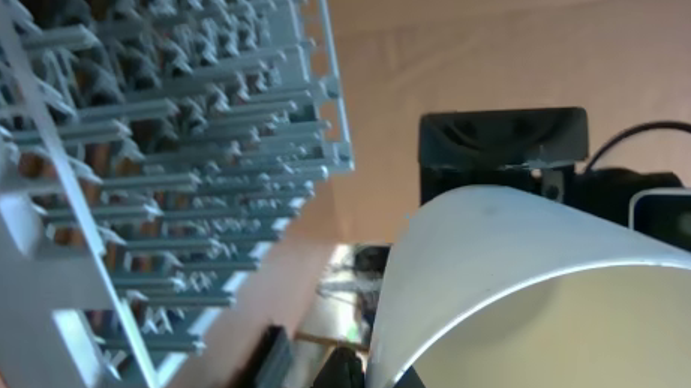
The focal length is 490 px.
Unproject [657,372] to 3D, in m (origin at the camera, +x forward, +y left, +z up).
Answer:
(0.105, -0.070, -0.040)

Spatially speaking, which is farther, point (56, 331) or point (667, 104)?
point (667, 104)

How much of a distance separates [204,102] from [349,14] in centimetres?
38.6

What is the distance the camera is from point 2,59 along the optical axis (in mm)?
222

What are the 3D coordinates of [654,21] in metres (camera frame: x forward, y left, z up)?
(0.693, -0.452, 0.253)

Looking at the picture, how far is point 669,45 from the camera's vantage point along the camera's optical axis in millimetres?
698

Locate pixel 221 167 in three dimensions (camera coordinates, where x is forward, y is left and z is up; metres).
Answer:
(0.510, 0.128, 0.028)

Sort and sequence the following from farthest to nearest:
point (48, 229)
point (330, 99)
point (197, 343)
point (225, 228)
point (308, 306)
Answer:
point (308, 306) > point (330, 99) > point (225, 228) > point (197, 343) > point (48, 229)

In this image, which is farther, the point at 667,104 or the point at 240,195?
the point at 667,104

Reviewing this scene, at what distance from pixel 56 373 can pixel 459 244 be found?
294 millimetres

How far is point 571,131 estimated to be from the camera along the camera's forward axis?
0.18 meters

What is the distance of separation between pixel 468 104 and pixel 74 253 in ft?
2.24

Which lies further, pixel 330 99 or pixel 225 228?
pixel 330 99

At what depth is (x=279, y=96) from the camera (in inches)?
24.13

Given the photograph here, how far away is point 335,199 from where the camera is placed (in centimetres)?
95.1

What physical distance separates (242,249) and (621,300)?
16.31 inches

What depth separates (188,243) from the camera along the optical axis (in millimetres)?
407

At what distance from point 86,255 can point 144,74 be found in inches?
8.60

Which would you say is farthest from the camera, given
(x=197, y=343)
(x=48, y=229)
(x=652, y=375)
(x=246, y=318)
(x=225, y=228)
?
(x=246, y=318)

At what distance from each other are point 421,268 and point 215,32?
0.50m

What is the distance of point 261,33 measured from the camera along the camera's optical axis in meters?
0.64

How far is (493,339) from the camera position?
141mm

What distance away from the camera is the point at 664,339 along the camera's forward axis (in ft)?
0.34
